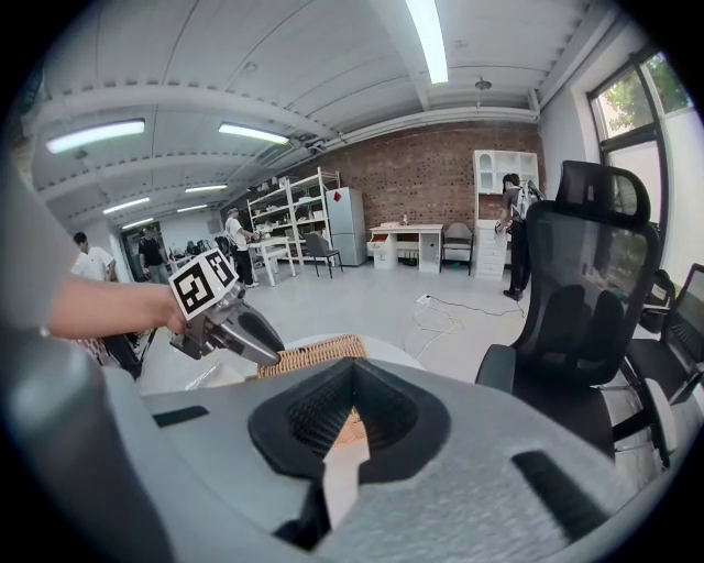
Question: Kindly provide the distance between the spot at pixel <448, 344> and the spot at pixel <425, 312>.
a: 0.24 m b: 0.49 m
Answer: b

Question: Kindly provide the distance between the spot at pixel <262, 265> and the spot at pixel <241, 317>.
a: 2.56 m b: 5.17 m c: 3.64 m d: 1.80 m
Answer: b

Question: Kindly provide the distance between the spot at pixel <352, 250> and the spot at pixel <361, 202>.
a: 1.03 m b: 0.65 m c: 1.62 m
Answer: a

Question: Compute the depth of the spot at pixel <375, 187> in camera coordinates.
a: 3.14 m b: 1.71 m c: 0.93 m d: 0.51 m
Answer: a

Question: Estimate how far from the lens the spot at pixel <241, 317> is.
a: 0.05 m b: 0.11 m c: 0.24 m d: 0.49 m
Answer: c

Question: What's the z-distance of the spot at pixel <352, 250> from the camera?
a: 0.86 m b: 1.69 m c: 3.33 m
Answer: c

